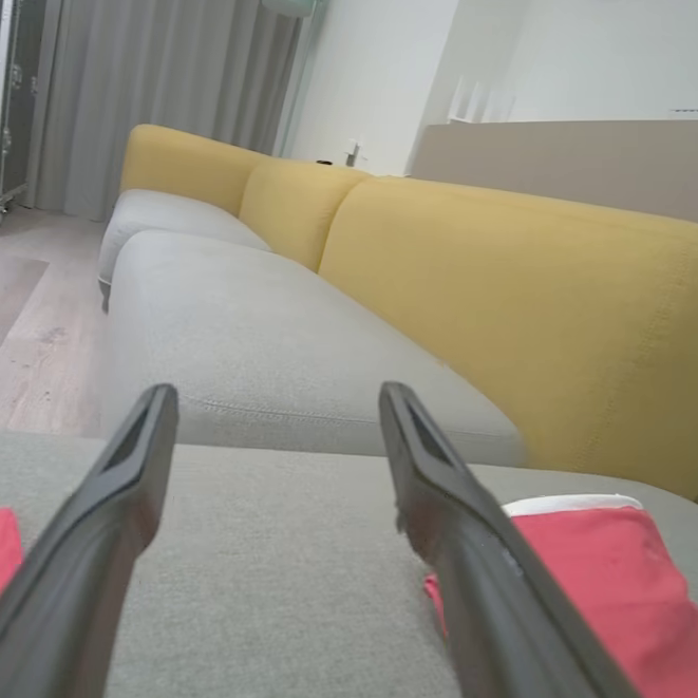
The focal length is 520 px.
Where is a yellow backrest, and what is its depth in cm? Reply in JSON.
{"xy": [605, 313], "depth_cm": 70.9}
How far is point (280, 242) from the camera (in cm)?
198.4
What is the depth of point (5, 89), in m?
2.086
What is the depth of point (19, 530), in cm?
26.3
